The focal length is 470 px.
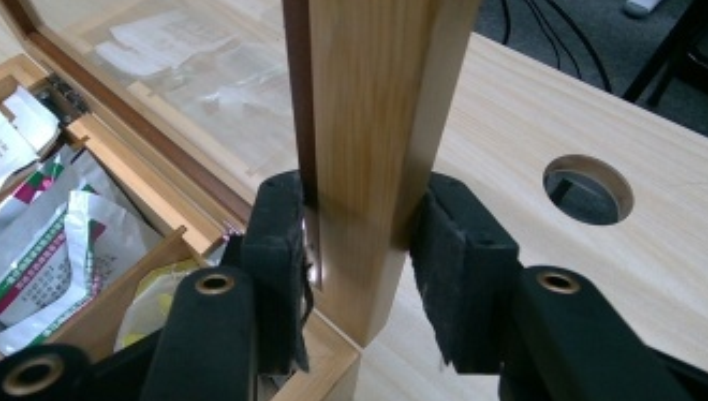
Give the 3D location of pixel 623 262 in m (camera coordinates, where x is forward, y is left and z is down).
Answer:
(0.259, -0.142, 0.033)

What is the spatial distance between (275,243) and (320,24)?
0.109 ft

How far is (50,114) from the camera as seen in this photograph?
205mm

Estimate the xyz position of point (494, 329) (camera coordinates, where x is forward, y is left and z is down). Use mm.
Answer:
(80, -23, 21)

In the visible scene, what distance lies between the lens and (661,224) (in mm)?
274

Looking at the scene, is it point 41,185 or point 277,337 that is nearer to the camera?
point 277,337

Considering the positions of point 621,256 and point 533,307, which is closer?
point 533,307

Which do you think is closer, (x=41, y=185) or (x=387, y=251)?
(x=387, y=251)

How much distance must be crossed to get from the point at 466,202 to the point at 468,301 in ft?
0.064

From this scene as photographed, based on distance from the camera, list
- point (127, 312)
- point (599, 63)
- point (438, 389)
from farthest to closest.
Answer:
point (599, 63), point (438, 389), point (127, 312)

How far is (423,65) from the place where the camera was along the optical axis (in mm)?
60

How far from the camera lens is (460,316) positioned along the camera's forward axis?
0.259 ft

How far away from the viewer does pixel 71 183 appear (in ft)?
0.575

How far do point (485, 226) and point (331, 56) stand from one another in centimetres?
3.8

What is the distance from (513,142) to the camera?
302mm

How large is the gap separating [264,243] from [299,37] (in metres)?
0.032

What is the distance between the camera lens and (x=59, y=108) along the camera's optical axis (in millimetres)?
210

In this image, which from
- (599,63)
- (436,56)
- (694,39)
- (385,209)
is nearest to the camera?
(436,56)

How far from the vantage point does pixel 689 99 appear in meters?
1.193

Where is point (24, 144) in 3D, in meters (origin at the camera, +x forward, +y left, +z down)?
(0.199, 0.150, -0.025)

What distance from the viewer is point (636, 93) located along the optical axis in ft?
2.698

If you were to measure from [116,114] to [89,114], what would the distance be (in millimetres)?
24

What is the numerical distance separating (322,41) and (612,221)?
264 mm
